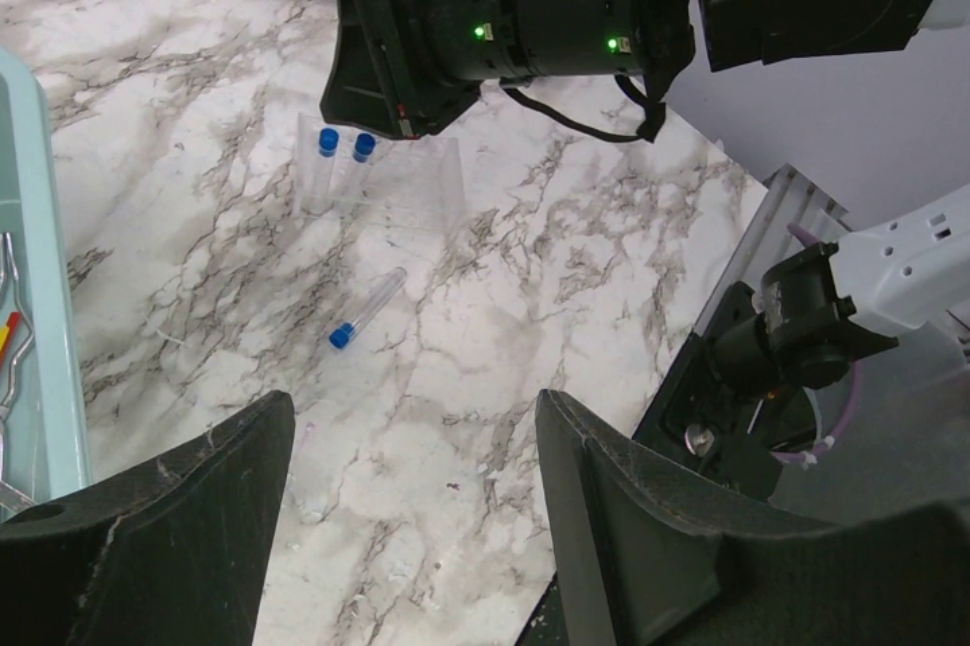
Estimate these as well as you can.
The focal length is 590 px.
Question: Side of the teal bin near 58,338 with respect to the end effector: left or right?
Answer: The answer is left.

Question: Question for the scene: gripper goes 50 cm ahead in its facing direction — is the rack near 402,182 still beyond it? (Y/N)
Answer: N

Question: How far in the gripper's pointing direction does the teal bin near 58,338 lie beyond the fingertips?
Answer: Approx. 62 mm.

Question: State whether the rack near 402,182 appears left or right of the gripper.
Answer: Easy: left.

